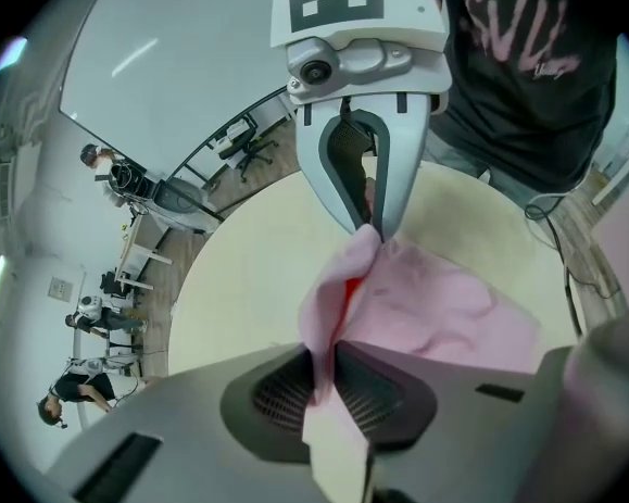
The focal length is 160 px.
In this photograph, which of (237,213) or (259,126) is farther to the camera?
(259,126)

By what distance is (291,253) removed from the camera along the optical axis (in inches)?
11.88

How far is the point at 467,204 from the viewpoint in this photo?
193 millimetres

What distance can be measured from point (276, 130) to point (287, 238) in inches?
104.82

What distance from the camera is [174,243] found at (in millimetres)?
2396

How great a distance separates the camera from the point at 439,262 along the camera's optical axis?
0.619 ft

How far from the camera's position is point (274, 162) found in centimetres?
182.0

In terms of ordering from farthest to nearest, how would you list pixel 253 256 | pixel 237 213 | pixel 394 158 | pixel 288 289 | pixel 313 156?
pixel 237 213
pixel 253 256
pixel 288 289
pixel 313 156
pixel 394 158

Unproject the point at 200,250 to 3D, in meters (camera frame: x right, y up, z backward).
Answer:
(-1.486, 0.028, -1.902)

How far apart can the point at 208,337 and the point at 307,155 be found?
1.400ft

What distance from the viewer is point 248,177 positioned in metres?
1.952

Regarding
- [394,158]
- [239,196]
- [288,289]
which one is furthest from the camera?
[239,196]

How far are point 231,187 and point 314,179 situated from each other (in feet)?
7.817

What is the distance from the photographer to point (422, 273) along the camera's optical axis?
0.194m

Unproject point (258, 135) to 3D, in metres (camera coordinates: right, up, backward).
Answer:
(-0.893, 1.834, -2.227)

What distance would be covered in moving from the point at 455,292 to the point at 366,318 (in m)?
0.123

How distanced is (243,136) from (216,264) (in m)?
1.806

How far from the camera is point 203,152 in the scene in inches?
79.02

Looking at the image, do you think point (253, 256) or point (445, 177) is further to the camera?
point (253, 256)

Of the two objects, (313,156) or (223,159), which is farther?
(223,159)

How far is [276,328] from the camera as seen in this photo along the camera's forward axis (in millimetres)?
256

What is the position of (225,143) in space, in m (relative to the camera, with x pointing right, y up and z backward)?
(-0.988, 1.199, -1.525)

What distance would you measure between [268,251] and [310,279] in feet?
0.385
